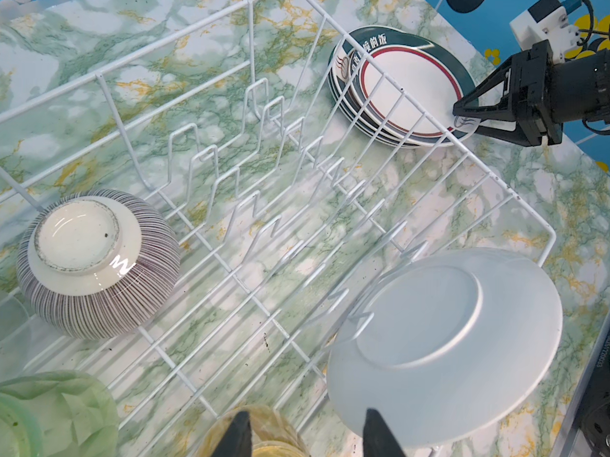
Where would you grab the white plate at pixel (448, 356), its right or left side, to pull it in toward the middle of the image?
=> left
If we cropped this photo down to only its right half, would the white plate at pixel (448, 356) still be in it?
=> yes
